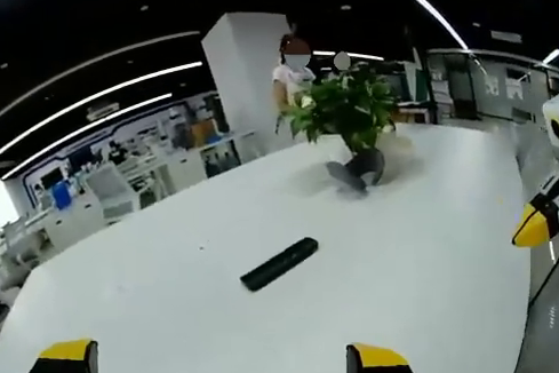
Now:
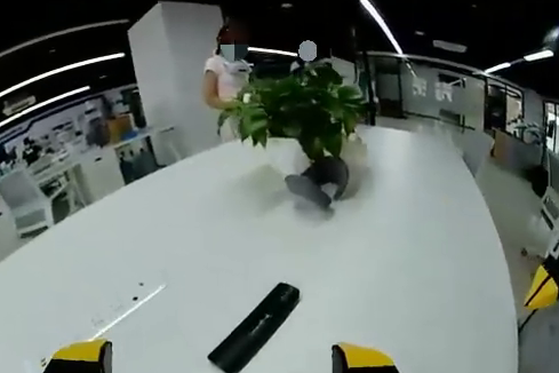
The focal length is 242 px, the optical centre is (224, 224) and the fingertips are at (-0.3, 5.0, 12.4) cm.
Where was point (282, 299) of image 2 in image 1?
[304, 247]
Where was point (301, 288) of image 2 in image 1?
[322, 244]
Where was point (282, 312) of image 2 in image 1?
[302, 256]
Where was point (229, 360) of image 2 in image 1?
[255, 283]
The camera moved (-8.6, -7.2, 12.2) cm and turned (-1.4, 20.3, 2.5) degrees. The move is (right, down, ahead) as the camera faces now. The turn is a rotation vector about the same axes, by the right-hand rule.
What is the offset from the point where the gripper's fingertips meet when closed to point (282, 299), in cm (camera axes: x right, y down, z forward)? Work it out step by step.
Same point in image 1: (304, 247)
Lens distortion: small
With the camera's turn undone = (304, 247) rotated by (1.4, -20.3, -2.5) degrees = (216, 238)
Parallax in x = 216 - 282 = -66 px
Pixels from centre = 216 - 224 = -8 px
Depth = (focal length * move right - pixels from centre * move ahead) / parallax = (242 * (-8.6) - (-8) * 12.2) / (-66) = (-2081.2 - (-97.6)) / (-66) = -1983.6 / (-66) = 30.1 cm
Right of the camera ≈ 7.6 cm
Down from the camera ≈ 9.8 cm
Offset = (right, down, depth) - fingertips = (7.6, 9.8, 30.1) - (-0.3, 5.0, 12.4) = (7.9, 4.8, 17.7) cm
If I closed now, would that point be between the fingertips? no
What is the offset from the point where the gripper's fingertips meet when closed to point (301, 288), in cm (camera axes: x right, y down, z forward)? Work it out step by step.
Same point in image 1: (322, 244)
Lens distortion: small
With the camera's turn undone = (322, 244) rotated by (1.4, -20.3, -2.5) degrees = (232, 235)
Parallax in x = 232 - 301 = -69 px
Pixels from centre = 232 - 224 = 8 px
Depth = (focal length * move right - pixels from centre * move ahead) / parallax = (242 * (-8.6) - 8 * 12.2) / (-69) = (-2081.2 - 97.6) / (-69) = -2178.8 / (-69) = 31.6 cm
Right of the camera ≈ 10.6 cm
Down from the camera ≈ 9.0 cm
Offset = (right, down, depth) - fingertips = (10.6, 9.0, 31.6) - (-0.3, 5.0, 12.4) = (10.9, 4.0, 19.2) cm
If I closed now, would that point be between the fingertips? no
